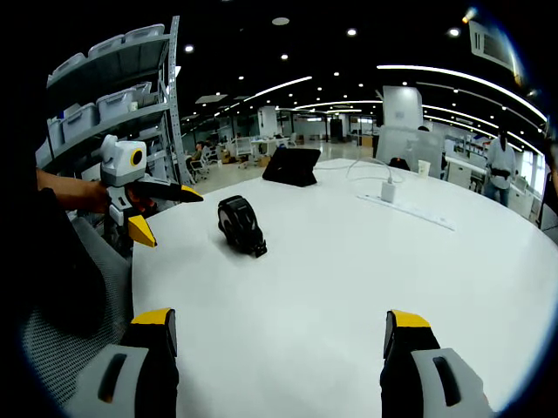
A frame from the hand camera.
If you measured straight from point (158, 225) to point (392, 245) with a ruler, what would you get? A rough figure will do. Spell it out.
fifty-eight centimetres
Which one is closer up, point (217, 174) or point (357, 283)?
point (357, 283)
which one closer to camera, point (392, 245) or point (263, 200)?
point (392, 245)
